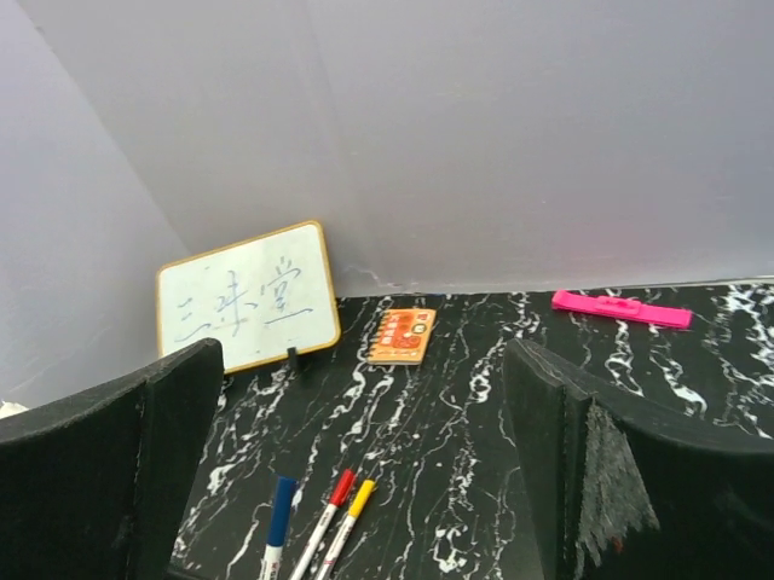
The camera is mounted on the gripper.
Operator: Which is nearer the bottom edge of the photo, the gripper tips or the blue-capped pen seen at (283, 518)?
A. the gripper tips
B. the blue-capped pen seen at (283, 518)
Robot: B
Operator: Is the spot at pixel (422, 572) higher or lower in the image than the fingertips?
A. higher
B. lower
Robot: B
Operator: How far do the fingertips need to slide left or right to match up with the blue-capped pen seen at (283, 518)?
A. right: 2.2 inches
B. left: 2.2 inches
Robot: B
